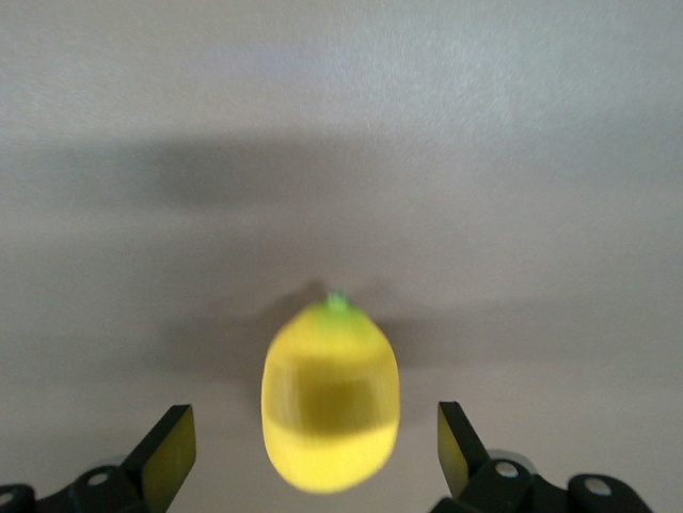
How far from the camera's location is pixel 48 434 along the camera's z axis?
0.731ft

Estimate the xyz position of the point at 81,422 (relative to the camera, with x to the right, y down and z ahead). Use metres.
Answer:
(-0.142, 0.089, 0.220)

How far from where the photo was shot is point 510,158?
17.9cm

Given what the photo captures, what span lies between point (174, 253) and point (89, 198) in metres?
0.044

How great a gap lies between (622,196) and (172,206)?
202 millimetres

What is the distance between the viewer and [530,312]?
201 millimetres

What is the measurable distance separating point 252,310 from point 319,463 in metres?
0.077

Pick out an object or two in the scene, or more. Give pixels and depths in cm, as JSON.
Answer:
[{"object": "lemon", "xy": [330, 392], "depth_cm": 15.3}]

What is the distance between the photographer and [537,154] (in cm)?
17.8

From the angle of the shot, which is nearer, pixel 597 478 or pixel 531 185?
pixel 597 478

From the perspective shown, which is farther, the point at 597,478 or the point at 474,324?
the point at 474,324

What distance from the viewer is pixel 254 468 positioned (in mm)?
230

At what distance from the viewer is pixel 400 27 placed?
16.3cm

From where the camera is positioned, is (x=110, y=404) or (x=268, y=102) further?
(x=110, y=404)

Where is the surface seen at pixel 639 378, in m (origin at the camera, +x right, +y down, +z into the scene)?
(0.154, 0.063, 0.213)

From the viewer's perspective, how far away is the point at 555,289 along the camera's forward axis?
0.197 meters

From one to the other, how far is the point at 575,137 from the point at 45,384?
0.930ft

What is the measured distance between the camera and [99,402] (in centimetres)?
21.7
